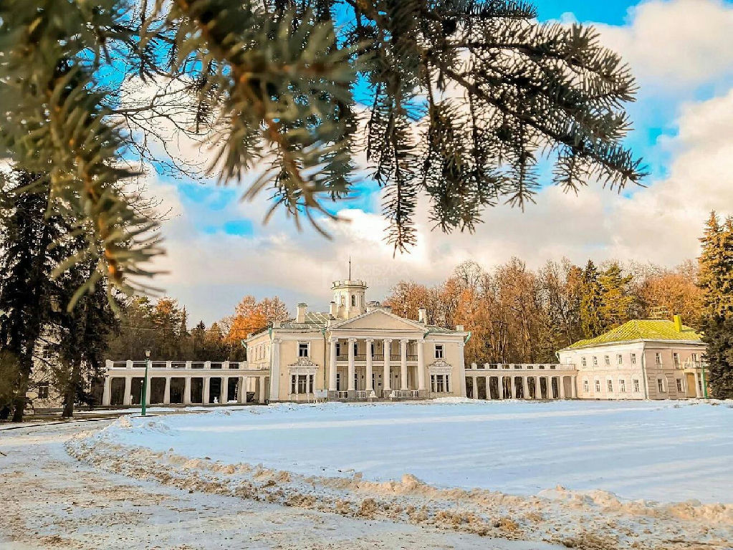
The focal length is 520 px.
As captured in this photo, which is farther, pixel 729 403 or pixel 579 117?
pixel 729 403

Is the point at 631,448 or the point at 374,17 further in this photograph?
the point at 631,448

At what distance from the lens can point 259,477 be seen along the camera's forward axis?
1041 cm

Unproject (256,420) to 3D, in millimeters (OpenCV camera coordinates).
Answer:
(-6004, 7895, 28344)

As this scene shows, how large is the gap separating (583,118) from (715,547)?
22.0ft

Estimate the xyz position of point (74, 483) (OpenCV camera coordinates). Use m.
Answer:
(-5.89, 4.20, 10.50)

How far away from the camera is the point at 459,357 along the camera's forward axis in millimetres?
60812

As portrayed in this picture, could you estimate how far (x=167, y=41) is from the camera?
163 centimetres

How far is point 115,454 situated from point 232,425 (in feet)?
34.8

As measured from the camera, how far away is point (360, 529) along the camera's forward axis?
7031 millimetres

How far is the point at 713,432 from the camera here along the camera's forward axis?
19.4 metres

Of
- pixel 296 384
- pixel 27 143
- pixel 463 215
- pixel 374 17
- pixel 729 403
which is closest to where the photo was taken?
pixel 27 143

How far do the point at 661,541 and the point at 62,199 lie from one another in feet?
25.1

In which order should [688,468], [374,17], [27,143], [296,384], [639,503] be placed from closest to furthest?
[27,143] < [374,17] < [639,503] < [688,468] < [296,384]

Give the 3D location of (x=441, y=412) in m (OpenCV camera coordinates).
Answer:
(4.94, 9.14, 34.53)

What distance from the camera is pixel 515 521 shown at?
23.9 ft

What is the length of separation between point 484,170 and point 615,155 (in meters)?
0.45

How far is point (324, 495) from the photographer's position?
9.09 m

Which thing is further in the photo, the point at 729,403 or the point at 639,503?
the point at 729,403

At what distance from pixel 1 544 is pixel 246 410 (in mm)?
32821

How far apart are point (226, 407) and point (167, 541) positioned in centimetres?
4091

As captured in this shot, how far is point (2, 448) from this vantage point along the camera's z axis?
16172 millimetres

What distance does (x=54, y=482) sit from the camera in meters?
10.6
